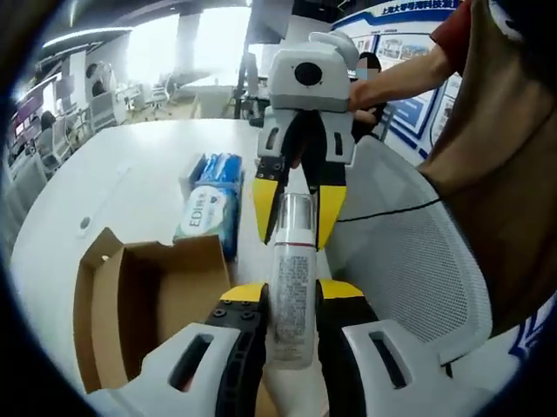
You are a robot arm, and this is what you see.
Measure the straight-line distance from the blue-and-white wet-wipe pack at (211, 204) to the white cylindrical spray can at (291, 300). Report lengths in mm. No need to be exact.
248
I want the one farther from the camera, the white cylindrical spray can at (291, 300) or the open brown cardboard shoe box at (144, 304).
open brown cardboard shoe box
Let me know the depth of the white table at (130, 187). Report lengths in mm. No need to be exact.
371
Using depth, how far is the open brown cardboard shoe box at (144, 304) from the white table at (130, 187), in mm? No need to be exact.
345
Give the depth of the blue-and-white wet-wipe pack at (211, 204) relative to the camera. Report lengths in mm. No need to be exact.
299
